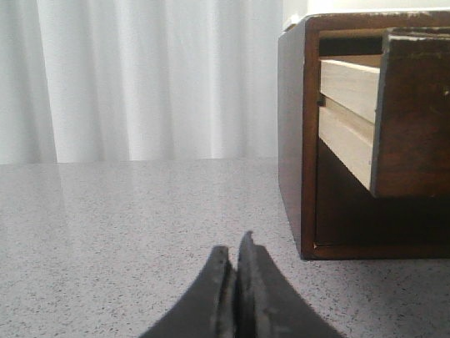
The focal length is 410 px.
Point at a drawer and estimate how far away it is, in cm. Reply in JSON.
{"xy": [412, 114], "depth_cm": 19.0}
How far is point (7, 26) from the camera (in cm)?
71.9
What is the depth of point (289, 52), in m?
0.422
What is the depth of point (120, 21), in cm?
71.4
